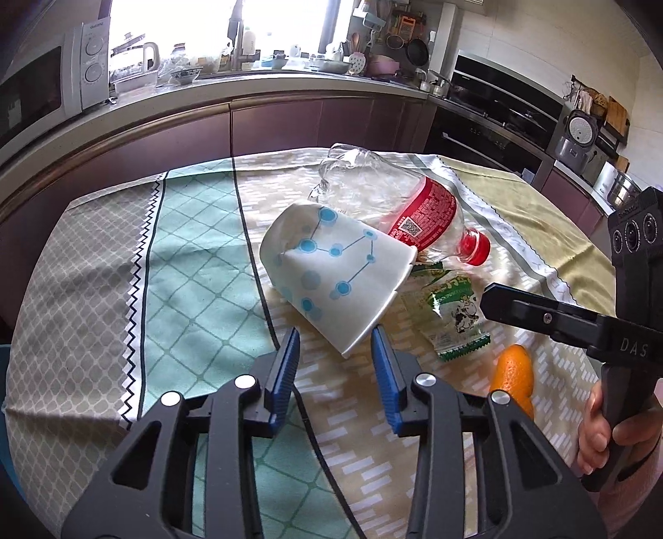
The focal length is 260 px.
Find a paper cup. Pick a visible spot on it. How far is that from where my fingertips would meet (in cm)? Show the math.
Where the fingertips would meet: pixel (333, 334), depth ≈ 13.1 cm
Paper cup: pixel (337, 268), depth ≈ 13.1 cm
Forward = object depth - fingertip depth = 13.1 - 13.1 = 0.0 cm
Right of the fingertips ≈ 0.2 cm
Down from the fingertips ≈ -3.5 cm
Straight-line distance = √(forward² + right² + down²) = √(0.0² + 0.2² + (-3.5)²) = 3.5 cm
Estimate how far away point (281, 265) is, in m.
0.14
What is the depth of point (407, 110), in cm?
121.3
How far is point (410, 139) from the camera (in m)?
1.47
